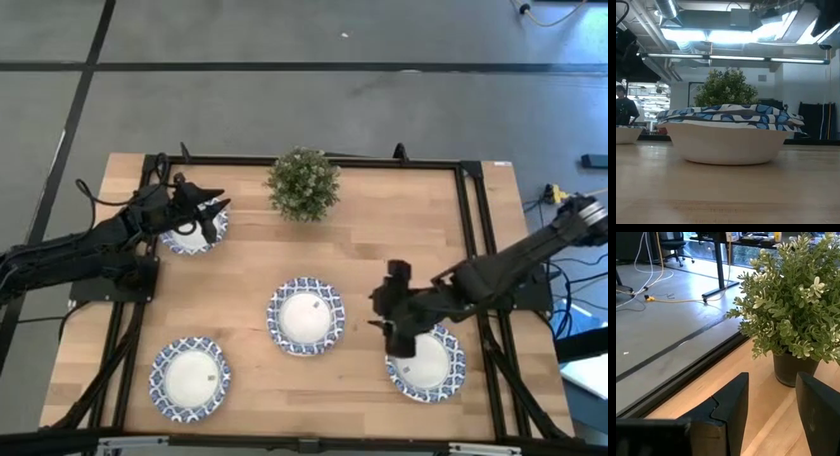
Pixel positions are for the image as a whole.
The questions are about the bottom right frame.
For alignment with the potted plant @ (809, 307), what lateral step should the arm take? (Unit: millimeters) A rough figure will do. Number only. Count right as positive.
50
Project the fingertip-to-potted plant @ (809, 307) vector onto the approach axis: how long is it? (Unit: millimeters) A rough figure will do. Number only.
128
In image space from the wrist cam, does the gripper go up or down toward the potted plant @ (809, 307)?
up
